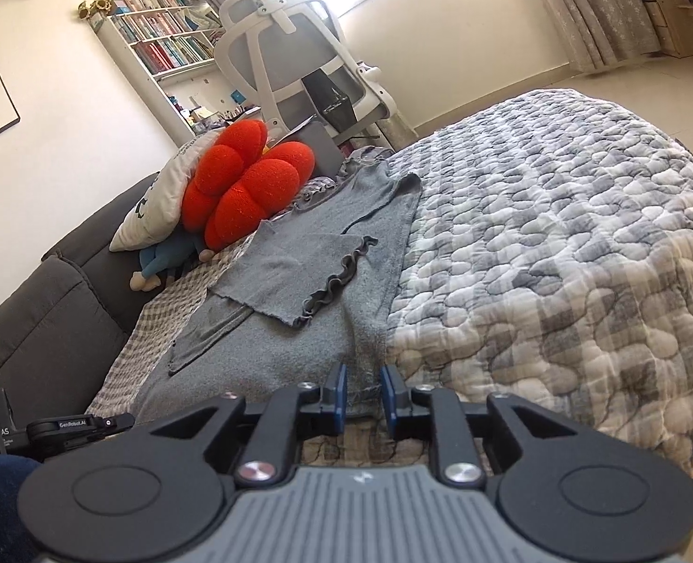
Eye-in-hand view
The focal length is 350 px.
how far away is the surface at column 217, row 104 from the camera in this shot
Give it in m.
Roughly 1.935 metres from the viewpoint.
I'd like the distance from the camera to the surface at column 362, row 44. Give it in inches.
Maybe 77.3 inches.
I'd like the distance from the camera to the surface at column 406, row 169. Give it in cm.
Around 42.5 centimetres.
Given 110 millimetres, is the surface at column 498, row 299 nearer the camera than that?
nope
